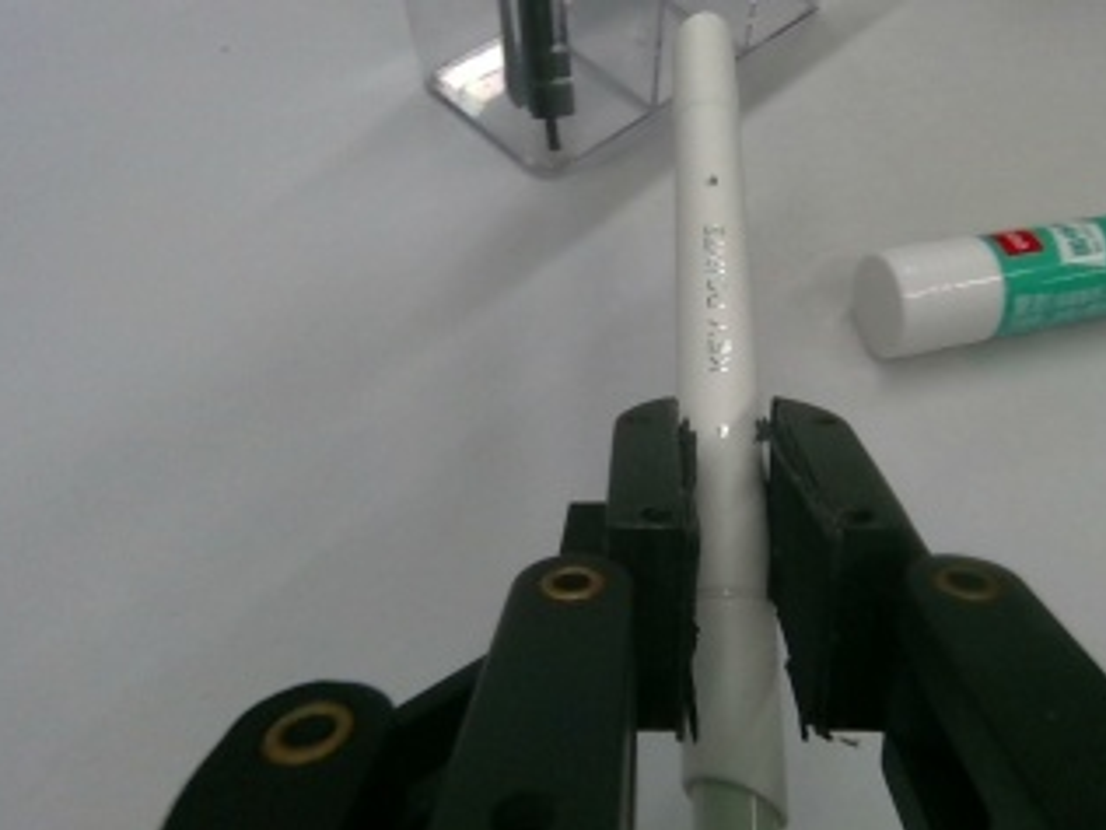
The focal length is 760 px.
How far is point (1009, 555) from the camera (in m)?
0.165
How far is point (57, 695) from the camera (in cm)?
14.1
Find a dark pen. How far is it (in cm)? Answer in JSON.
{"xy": [533, 61], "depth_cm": 18.9}
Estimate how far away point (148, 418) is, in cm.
16.9
